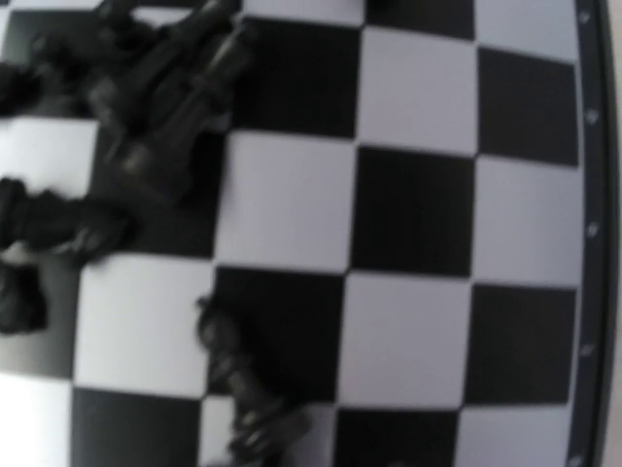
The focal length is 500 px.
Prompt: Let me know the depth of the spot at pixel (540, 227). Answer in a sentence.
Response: It's 0.123 m away.

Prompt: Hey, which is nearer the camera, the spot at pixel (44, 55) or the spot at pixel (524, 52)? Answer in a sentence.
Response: The closer one is the spot at pixel (44, 55).

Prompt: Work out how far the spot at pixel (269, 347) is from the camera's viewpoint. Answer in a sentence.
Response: Its depth is about 0.115 m.

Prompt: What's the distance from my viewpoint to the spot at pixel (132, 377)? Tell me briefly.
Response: Somewhere near 0.112 m.

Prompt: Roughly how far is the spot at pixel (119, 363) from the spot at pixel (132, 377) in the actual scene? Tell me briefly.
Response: Around 0.005 m, point to point.

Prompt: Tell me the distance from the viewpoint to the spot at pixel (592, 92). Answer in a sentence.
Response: The depth is 0.128 m.

